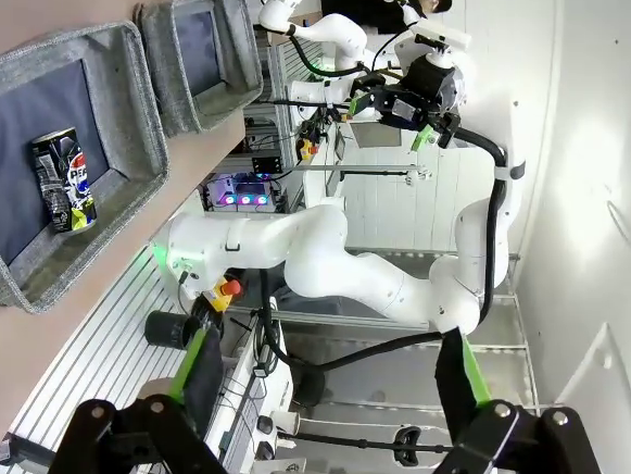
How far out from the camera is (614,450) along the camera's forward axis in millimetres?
1688

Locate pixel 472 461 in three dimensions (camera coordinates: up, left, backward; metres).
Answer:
(-0.051, -0.036, -0.076)

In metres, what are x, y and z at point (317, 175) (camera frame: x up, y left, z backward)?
(0.331, -0.012, -2.115)

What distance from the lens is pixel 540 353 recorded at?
10.257 feet

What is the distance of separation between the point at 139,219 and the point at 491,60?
3.467 metres

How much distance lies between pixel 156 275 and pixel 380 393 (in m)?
2.892

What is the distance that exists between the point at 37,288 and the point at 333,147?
7.728ft

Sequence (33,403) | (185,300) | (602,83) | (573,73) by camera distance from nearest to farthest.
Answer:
(33,403) < (185,300) < (602,83) < (573,73)

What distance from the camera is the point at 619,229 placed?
202.5cm

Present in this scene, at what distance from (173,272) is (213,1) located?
1.941 ft

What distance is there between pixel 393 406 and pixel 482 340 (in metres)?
1.123

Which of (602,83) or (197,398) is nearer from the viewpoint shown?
(197,398)

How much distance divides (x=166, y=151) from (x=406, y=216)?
3802 mm

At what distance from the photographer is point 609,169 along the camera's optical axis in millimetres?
2201

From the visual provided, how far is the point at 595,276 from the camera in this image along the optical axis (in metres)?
2.347

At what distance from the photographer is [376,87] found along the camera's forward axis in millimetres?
492

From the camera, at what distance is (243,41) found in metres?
0.718

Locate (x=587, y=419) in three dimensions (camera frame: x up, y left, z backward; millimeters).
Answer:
(-1291, -1944, -2127)

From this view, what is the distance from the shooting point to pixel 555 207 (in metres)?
3.155

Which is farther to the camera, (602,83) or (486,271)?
(602,83)

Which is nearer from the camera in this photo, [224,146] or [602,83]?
[224,146]

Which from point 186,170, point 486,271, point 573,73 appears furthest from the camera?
point 573,73

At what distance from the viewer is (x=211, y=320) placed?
1042 mm
